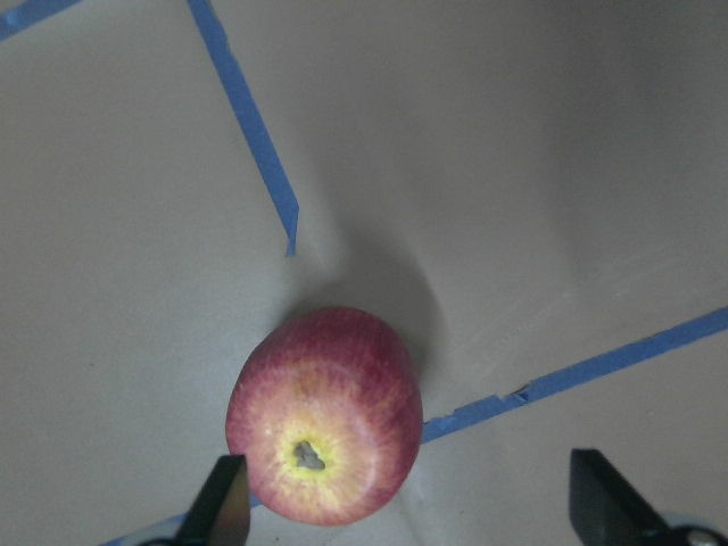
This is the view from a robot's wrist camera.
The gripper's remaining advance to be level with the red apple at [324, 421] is 1.5 centimetres.
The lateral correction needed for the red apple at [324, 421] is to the left.
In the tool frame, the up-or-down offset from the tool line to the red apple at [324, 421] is 0.7 centimetres up.
